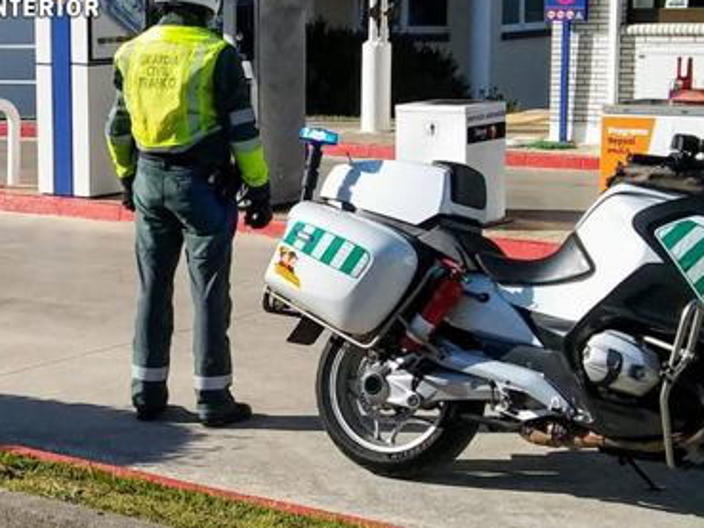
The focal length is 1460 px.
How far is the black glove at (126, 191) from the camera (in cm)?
646.9
